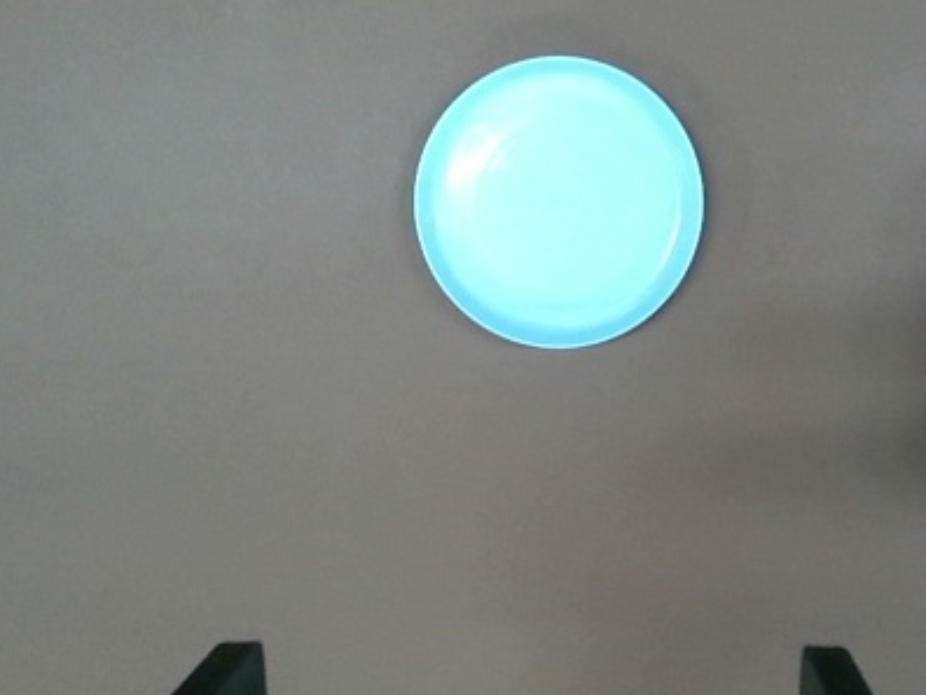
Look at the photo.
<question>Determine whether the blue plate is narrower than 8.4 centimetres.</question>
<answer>no</answer>
